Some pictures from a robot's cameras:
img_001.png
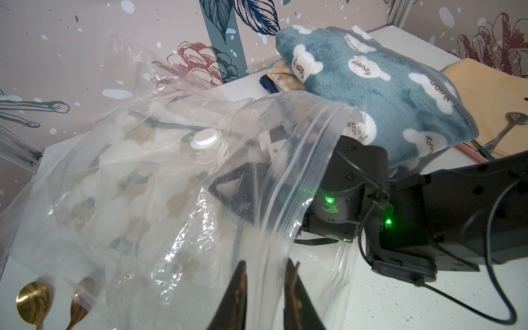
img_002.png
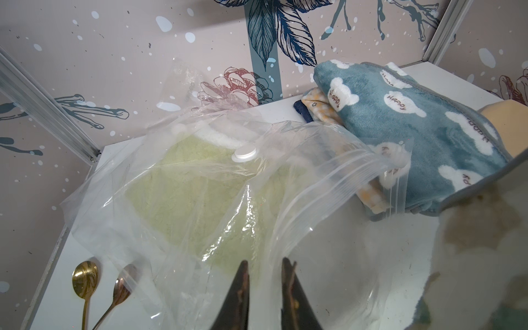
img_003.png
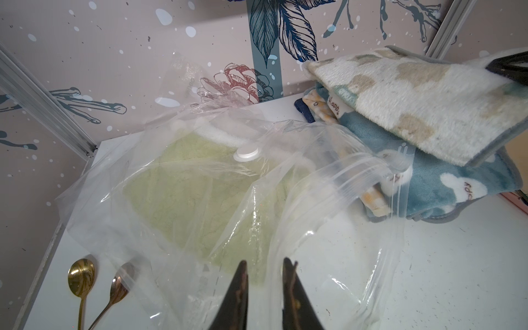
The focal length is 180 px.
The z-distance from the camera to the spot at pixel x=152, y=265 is 32 centimeters.
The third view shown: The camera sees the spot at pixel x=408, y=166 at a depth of 27 centimeters.
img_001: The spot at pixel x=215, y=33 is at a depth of 50 centimeters.
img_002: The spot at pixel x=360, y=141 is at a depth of 32 centimeters.
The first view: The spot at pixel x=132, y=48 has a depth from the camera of 45 centimeters.
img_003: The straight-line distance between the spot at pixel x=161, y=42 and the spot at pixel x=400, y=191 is 59 centimeters.
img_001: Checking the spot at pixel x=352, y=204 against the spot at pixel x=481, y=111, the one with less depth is the spot at pixel x=352, y=204.
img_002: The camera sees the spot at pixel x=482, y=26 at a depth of 55 centimeters.
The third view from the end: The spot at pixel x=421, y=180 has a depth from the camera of 17 centimeters.
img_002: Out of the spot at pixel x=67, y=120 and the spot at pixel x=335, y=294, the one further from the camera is the spot at pixel x=67, y=120.
